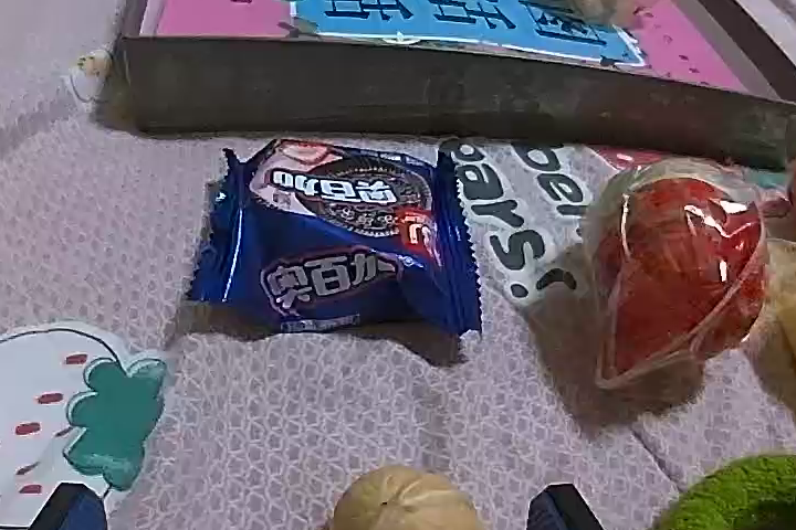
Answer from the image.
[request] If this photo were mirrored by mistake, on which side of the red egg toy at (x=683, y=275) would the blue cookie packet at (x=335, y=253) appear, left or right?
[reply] Right.
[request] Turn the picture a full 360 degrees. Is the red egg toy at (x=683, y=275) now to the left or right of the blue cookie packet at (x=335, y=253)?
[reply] Right.
